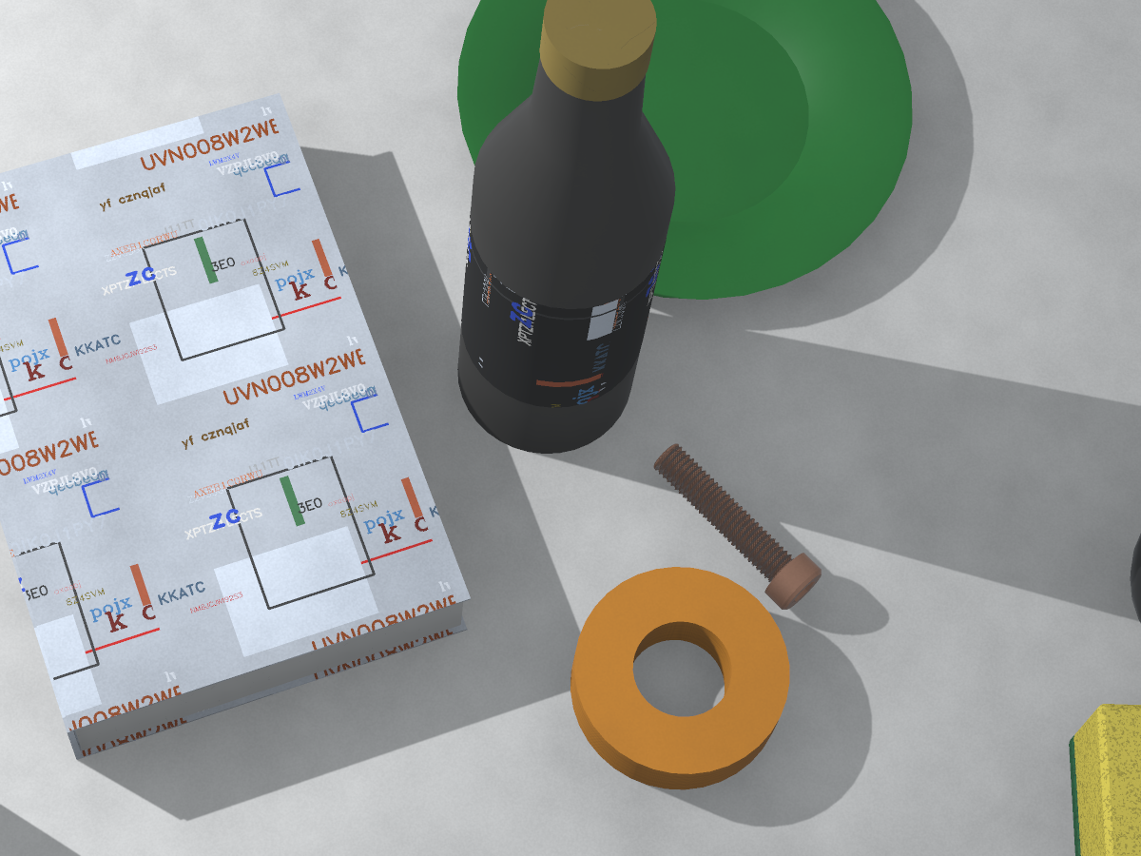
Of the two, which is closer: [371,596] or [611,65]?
[611,65]

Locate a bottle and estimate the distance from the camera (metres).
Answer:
(566, 236), 0.781 metres

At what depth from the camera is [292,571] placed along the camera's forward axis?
2.834 ft

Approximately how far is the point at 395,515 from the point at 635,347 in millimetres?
94

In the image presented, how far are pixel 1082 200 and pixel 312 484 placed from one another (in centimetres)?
30.0

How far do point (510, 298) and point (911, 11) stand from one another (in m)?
0.26

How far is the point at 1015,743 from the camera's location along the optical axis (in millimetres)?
892

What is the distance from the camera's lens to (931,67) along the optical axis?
989 mm

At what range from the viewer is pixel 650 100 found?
97.1cm

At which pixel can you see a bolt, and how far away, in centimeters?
(740, 529), 90.0 centimeters

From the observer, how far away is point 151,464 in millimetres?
874

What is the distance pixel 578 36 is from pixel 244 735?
27.8 cm

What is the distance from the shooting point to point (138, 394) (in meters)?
0.88

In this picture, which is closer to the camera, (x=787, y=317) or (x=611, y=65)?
(x=611, y=65)

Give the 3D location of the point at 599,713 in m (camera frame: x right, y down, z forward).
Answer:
(0.009, 0.091, 0.866)

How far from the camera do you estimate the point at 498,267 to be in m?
0.81

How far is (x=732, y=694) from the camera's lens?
2.860 feet

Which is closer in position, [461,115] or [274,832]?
[274,832]

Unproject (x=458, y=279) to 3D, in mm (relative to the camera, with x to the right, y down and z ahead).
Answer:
(-39, -52, 943)
